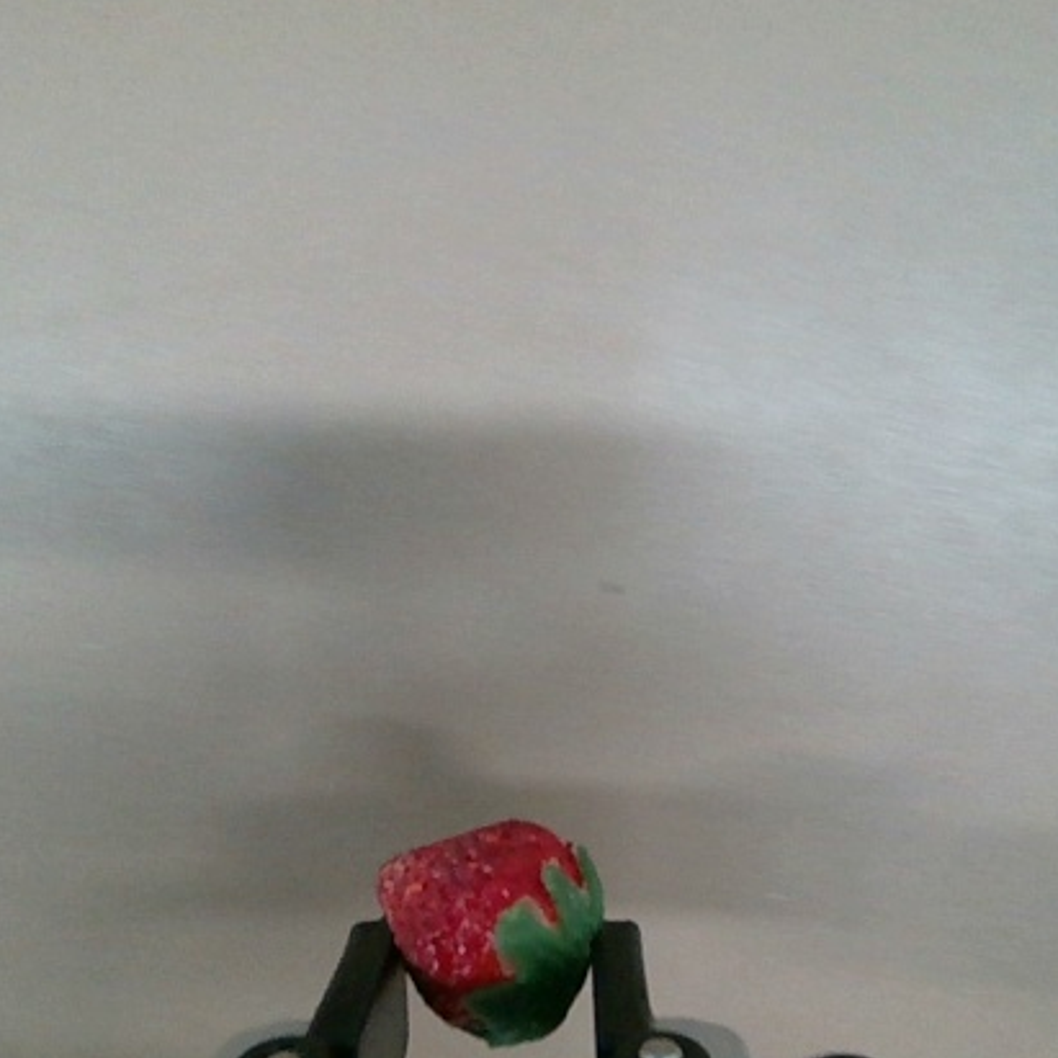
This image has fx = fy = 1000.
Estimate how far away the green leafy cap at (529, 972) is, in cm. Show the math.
True size ≈ 3.1 cm
Opposite edges: (493, 1046), (589, 855)
Apparent size = √((589 - 493)² + (1046 - 855)²) = 214 px
Distance from the camera = focal length · true size / apparent size = 1000 · 3.1 / 214 = 14.5 cm
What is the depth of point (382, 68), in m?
0.210
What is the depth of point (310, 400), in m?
0.222
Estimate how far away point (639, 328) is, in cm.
21.3
